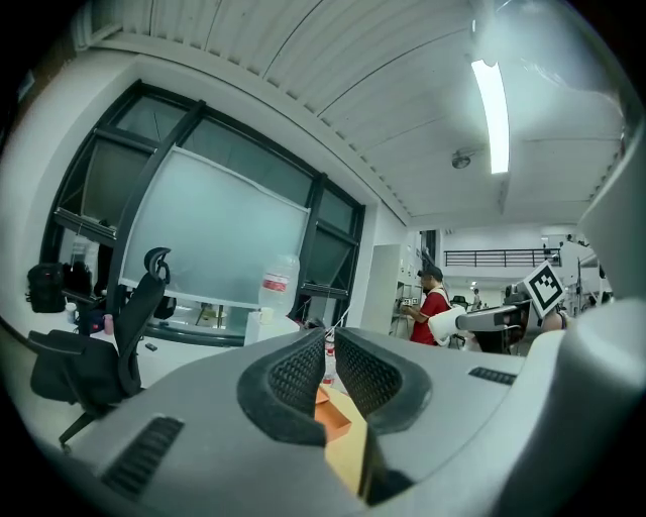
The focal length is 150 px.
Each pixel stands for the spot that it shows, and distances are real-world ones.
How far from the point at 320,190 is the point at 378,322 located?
1.857m

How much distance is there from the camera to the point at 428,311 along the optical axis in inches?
48.15

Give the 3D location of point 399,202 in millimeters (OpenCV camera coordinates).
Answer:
(1411, -1032, 2657)

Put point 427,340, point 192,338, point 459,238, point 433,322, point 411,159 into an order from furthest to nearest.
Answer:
point 459,238
point 411,159
point 427,340
point 192,338
point 433,322

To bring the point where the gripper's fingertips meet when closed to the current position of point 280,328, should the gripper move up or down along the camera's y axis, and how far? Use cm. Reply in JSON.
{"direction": "down", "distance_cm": 42.8}

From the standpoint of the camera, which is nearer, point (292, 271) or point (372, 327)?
point (292, 271)

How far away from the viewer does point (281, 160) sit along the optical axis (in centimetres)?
166.3

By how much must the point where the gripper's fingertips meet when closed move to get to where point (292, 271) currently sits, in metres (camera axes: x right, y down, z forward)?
(-0.241, 0.050, 0.952)

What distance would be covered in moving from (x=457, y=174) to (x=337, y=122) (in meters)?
1.753

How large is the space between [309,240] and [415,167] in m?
1.785

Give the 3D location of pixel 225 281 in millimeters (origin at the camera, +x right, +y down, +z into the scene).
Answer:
(-924, 230, 1264)

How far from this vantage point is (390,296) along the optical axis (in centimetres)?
178.6

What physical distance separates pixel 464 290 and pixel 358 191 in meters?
8.370

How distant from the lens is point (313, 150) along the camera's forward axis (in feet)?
5.112

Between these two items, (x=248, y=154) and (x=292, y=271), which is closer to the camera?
(x=292, y=271)

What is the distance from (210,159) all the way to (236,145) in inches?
12.98

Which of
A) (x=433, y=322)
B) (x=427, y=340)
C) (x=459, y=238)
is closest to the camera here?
(x=433, y=322)

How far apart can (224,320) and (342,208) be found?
2.189 meters

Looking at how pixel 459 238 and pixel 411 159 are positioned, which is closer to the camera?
pixel 411 159

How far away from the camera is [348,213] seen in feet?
8.121

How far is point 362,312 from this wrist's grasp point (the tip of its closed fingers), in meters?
2.091

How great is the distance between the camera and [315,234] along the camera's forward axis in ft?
6.274

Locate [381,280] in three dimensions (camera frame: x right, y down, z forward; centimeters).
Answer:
(74.2, 31.5, 194.6)

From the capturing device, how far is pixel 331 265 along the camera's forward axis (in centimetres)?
228.2

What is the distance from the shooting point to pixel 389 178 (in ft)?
7.029

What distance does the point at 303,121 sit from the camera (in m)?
1.305

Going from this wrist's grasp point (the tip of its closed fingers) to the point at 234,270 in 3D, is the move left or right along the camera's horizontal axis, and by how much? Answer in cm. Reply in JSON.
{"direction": "left", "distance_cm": 86.3}
